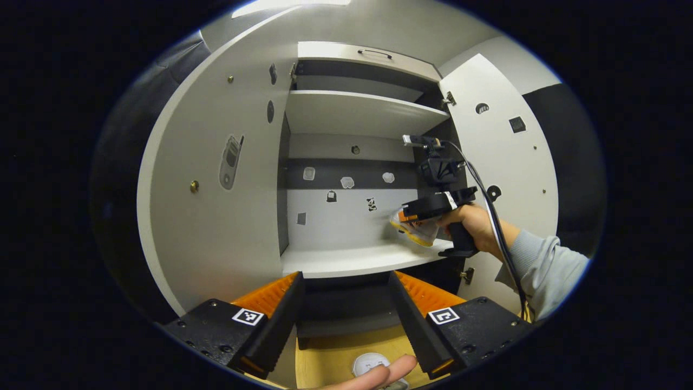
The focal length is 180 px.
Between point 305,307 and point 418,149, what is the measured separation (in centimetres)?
71.5

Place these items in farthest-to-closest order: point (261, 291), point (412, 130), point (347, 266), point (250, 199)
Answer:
point (412, 130) → point (347, 266) → point (250, 199) → point (261, 291)

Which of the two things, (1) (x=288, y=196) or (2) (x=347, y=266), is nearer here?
(2) (x=347, y=266)

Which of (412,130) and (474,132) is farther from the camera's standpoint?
(412,130)

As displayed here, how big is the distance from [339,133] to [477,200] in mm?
505

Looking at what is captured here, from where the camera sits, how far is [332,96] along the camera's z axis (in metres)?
0.358

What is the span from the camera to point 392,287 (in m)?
0.129

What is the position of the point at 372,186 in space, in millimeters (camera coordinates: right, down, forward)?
(94, -46, 605)

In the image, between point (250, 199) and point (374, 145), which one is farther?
point (374, 145)

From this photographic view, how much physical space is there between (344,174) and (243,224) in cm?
47.7

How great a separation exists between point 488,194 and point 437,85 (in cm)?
45.9

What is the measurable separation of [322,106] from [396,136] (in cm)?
32.6

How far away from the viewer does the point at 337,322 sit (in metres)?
0.303

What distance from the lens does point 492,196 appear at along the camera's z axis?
0.297 meters

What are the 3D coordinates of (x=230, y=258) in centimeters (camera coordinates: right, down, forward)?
(-8.8, 5.3, 10.3)

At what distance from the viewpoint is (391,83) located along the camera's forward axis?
1.531ft

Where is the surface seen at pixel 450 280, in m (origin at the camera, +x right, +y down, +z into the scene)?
(0.318, 0.287, 0.400)

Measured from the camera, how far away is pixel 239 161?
12.6 cm

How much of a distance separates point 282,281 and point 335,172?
49.7 cm

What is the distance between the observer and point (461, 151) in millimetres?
395

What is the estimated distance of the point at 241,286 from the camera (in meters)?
0.107

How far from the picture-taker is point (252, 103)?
13.3 centimetres

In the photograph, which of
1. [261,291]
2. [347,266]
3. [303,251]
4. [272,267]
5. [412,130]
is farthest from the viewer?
[412,130]
